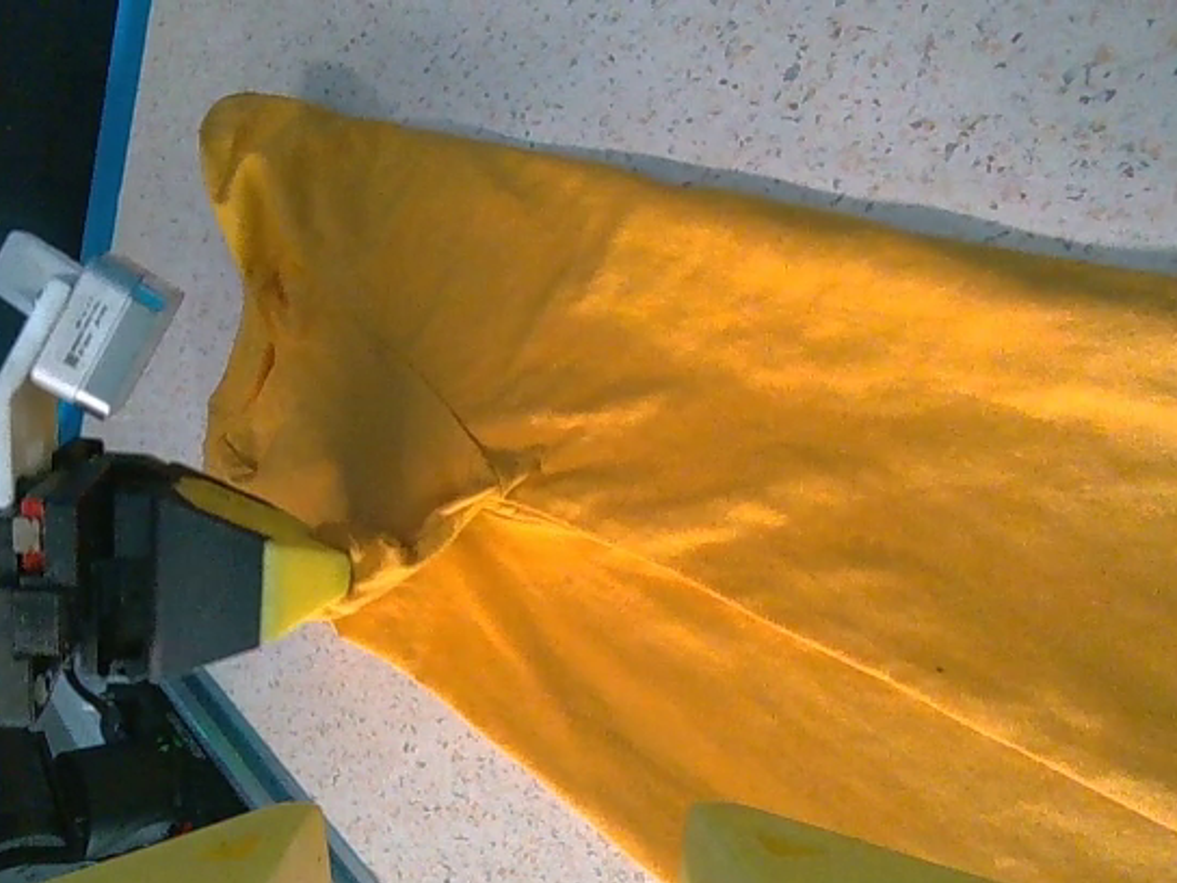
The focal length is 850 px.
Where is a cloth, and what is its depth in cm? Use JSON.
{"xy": [758, 503], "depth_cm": 25.1}
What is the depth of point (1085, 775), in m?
0.19
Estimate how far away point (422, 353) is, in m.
0.34
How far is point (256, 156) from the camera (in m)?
0.39
